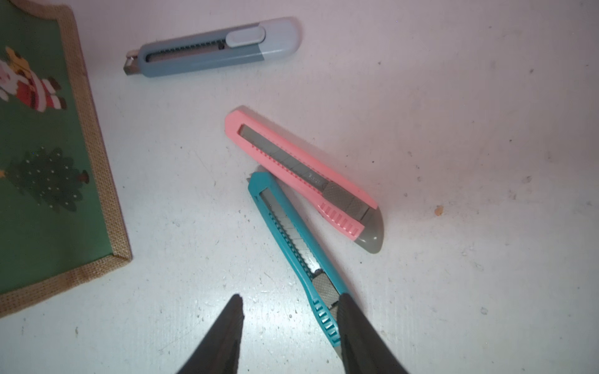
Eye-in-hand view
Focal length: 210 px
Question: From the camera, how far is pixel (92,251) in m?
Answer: Roughly 0.194 metres from the viewpoint.

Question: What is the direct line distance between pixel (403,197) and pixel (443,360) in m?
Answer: 0.123 metres

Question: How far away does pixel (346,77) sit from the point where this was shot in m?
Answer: 0.178 metres.

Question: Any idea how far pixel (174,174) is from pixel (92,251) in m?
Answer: I get 0.100 metres.

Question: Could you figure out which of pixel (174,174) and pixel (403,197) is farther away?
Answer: Pixel (174,174), I'd say.

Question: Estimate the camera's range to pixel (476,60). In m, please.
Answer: Looks like 0.166 metres.

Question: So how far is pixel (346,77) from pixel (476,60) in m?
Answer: Best guess: 0.101 metres.

